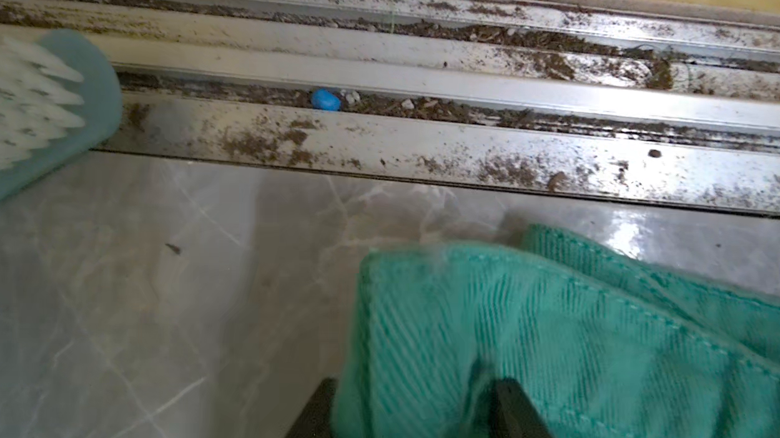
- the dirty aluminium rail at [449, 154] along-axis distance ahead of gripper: 7.5 cm
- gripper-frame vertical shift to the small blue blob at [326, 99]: 3.7 cm up
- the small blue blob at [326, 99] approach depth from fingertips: 8.5 cm
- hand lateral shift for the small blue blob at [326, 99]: 3.0 cm left
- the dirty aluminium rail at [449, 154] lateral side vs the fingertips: right
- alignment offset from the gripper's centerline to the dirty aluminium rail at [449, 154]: 1.5 cm right, 2.2 cm up
